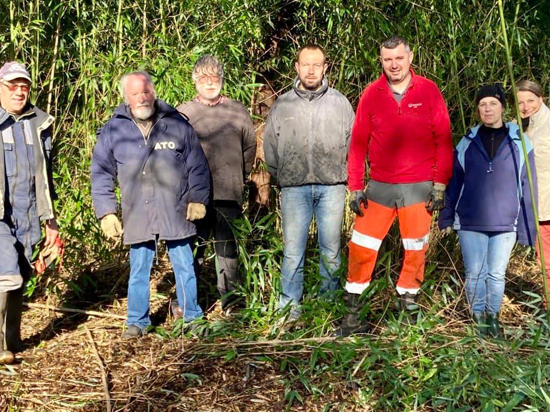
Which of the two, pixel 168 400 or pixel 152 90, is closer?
pixel 168 400

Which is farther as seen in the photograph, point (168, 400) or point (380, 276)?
point (380, 276)

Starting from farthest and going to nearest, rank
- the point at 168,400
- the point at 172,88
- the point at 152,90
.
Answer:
the point at 172,88, the point at 152,90, the point at 168,400

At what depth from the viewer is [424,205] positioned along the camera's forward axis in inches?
128

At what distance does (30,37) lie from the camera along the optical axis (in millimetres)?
4019

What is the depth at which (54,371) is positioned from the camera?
3.15 metres

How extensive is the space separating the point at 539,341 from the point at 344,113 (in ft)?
4.82

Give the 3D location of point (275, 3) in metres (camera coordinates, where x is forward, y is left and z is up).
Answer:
(4.23, 0.00, 1.34)

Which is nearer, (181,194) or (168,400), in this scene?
(168,400)

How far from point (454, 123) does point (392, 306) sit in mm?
1260

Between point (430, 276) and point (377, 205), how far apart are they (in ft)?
2.46

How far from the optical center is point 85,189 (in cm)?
409

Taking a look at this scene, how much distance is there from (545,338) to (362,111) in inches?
53.9

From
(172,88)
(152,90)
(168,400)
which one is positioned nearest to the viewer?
(168,400)

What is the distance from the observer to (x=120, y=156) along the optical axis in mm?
3313

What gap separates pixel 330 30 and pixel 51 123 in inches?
74.3

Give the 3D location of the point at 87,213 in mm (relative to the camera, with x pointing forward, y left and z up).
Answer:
(4074, 1175, -43)

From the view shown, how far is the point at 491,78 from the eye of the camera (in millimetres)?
3715

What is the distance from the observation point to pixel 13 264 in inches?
122

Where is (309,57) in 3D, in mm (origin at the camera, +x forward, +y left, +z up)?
(3319, -180, 772)

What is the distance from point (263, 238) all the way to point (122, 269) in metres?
1.29

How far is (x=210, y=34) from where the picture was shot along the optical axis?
13.2ft

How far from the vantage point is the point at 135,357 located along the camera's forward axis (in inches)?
127
